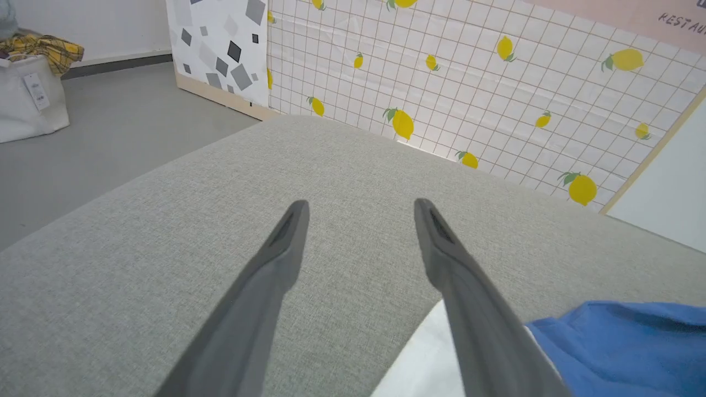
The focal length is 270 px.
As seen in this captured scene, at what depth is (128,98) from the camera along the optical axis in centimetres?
120.4

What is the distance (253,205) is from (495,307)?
24.3cm

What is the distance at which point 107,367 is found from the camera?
146mm

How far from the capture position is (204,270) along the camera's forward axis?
202mm

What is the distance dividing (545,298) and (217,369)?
10.45 inches

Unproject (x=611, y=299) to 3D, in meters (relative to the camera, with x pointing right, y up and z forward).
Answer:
(0.242, -0.104, 0.238)

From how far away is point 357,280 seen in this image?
21.2 cm

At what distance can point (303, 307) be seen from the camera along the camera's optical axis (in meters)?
0.19

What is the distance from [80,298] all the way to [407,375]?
0.23m

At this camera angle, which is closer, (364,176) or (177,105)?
(364,176)

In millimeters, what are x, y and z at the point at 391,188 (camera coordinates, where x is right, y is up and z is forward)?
(48, -1, 321)

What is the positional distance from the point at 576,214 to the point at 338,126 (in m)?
0.38

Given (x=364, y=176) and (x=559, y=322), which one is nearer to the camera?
(x=559, y=322)

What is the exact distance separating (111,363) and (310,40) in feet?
3.30

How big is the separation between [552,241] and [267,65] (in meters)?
1.10

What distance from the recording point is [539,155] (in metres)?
0.82

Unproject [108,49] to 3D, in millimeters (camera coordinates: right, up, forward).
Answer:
(-1280, 730, 1350)

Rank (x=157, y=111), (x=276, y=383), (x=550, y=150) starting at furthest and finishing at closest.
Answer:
1. (x=157, y=111)
2. (x=550, y=150)
3. (x=276, y=383)

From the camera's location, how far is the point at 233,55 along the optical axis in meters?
1.11

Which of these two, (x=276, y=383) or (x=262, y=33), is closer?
(x=276, y=383)

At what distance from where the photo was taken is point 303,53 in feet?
3.19

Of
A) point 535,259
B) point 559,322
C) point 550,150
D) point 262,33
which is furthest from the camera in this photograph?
point 262,33

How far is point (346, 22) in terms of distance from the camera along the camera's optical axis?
0.86 metres
